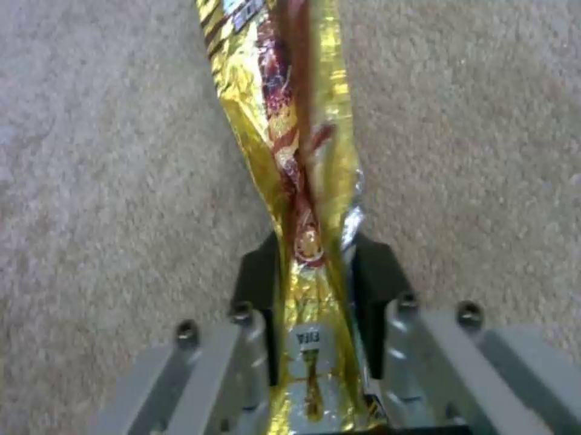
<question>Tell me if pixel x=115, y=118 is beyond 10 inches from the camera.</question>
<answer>no</answer>
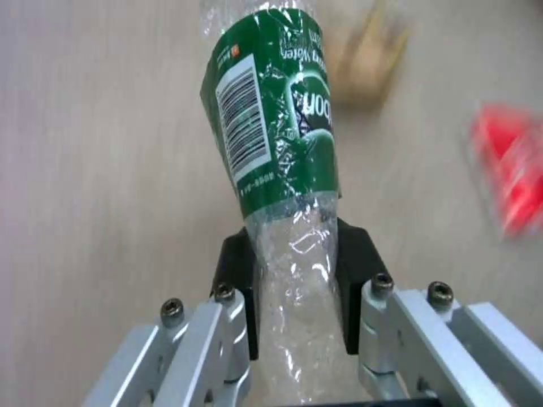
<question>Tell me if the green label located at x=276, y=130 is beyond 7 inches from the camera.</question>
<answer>no</answer>
